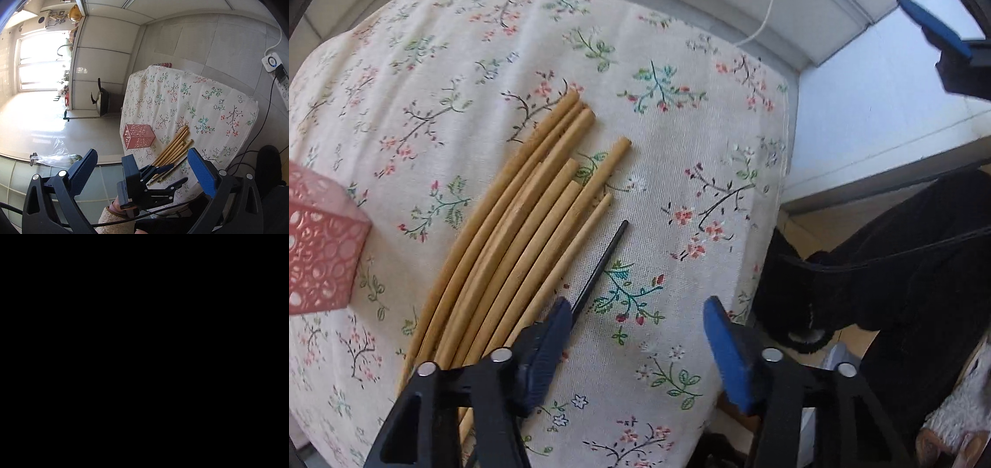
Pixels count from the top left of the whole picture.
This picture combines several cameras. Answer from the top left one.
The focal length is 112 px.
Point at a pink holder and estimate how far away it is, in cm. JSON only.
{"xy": [138, 136], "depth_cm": 39.1}
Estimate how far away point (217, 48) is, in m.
0.381
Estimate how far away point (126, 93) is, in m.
0.691
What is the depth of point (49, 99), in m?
1.297
